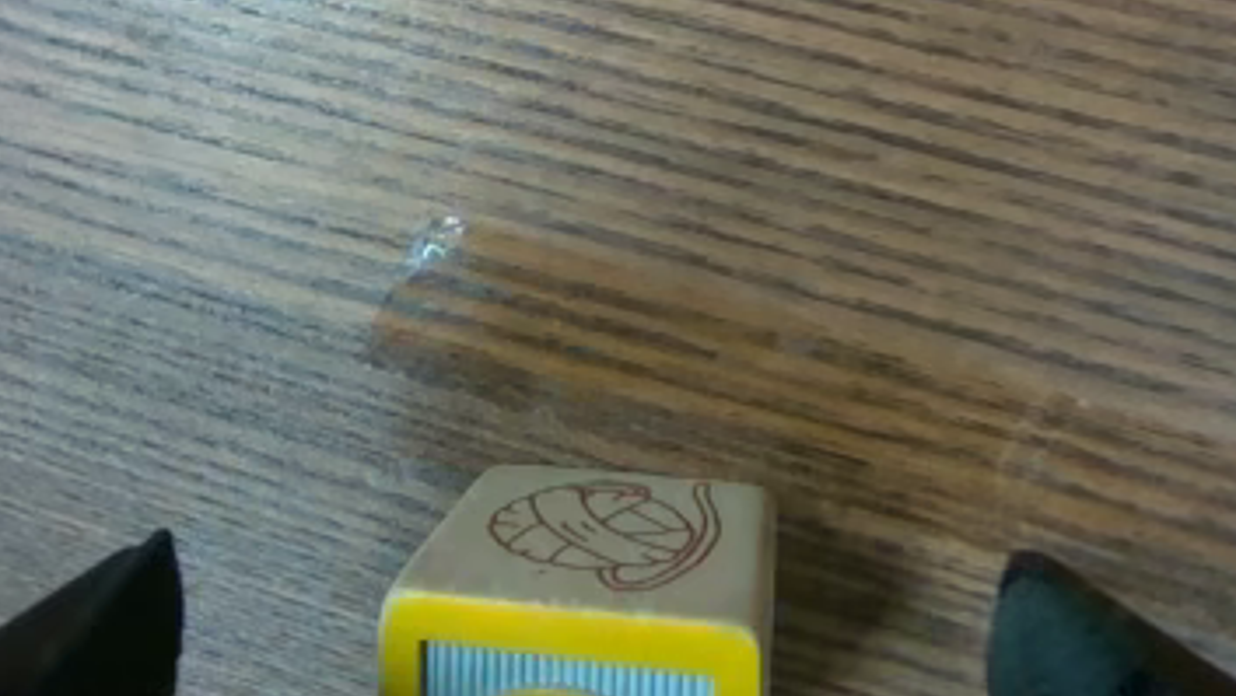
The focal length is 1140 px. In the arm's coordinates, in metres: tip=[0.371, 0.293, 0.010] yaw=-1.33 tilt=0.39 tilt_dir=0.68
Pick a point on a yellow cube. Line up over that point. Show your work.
Yellow cube: pixel (575, 627)
Where the gripper would land: (582, 604)
Offset right in the picture ≈ 0.001 m
Offset up in the picture ≈ 0.004 m
Picture right, in the arm's axes = (cos(yaw), sin(yaw)) = (cos(-1.33), sin(-1.33)) = (0.238, -0.971)
Picture up, in the arm's axes = (-sin(yaw), cos(yaw)) = (0.971, 0.238)
Move = offset right * picture right + offset up * picture up = 0.001 * (0.238, -0.971) + 0.004 * (0.971, 0.238) = (0.004, 0.000) m
Target = tip + move = (0.371, 0.293) + (0.004, 0.000) = (0.375, 0.293) m
Distance to move = sqrt(0.004^2 + 0.000^2) = 0.004 m
Lined up before moving (within 0.02 m)? 0.004 < 0.02, so yes
